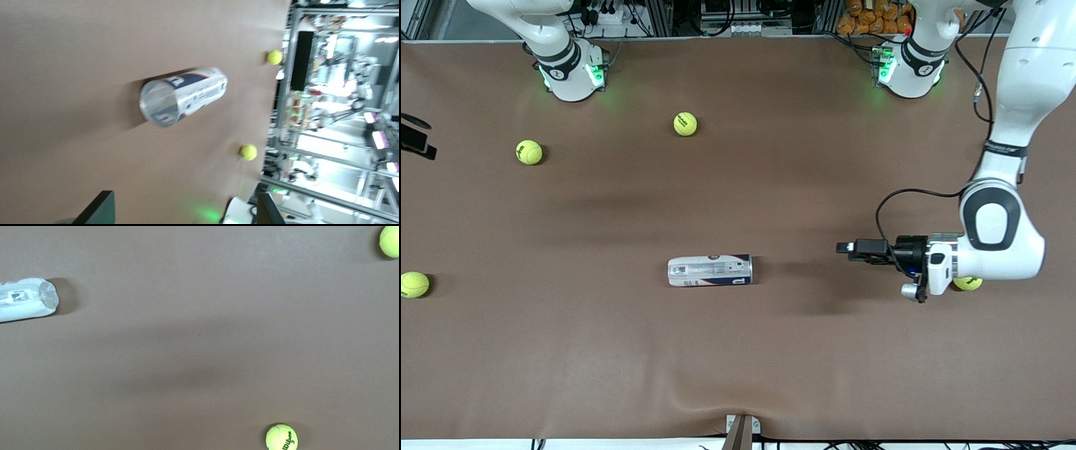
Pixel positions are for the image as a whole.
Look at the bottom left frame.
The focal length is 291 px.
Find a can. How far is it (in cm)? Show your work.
Pixel: (22, 299)
Edge pixels: (19, 280), (24, 319)
Apparent size = sqrt((24 - 19)**2 + (319 - 280)**2) = 39 px
Actual size ~ 7.7 cm
Depth = focal length * actual size / apparent size = 291 * 7.7 / 39 = 57.5 cm
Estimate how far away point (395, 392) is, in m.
0.61
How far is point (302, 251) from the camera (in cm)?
55.4
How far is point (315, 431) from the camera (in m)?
0.65
